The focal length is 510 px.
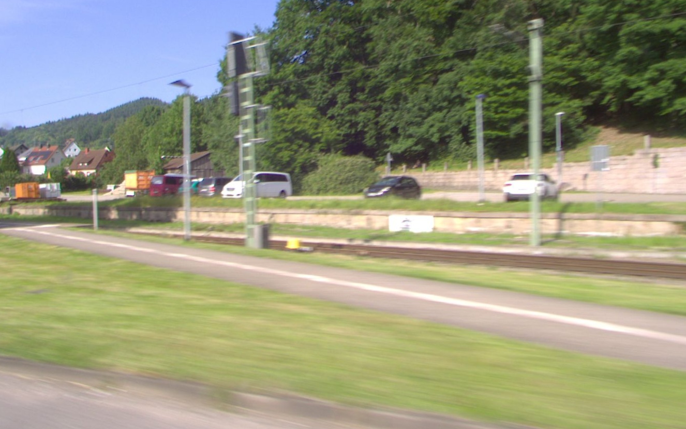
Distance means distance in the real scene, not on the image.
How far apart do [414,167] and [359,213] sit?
34758 mm

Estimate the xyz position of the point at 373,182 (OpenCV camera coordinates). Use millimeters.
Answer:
(2656, -2799, 45356)

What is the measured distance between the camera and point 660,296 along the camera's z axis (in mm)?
8395

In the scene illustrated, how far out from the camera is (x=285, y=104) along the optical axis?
192 ft

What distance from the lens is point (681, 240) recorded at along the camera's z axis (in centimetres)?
1779

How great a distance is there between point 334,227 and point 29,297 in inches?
736

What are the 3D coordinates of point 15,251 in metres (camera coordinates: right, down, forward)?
(-9.06, 0.99, 13.66)

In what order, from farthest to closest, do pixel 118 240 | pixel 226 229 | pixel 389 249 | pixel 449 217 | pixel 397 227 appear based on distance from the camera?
1. pixel 226 229
2. pixel 397 227
3. pixel 449 217
4. pixel 389 249
5. pixel 118 240

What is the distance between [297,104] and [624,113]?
33751mm

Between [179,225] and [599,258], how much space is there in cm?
2222

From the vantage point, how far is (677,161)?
114 feet

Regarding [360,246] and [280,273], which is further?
[360,246]

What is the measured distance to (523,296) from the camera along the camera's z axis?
7.52 meters

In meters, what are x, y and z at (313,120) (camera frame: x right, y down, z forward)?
(-3.04, -9.30, 52.02)

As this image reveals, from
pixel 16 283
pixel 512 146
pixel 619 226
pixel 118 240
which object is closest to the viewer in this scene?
pixel 16 283

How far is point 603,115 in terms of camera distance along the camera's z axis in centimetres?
4990

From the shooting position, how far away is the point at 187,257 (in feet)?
38.9

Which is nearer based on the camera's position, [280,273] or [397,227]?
[280,273]

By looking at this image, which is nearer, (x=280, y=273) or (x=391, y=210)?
(x=280, y=273)

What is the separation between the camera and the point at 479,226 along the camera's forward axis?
71.2 ft

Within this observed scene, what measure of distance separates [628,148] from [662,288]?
33075 millimetres

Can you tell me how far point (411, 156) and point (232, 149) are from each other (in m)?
21.9

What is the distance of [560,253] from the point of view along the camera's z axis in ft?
55.0
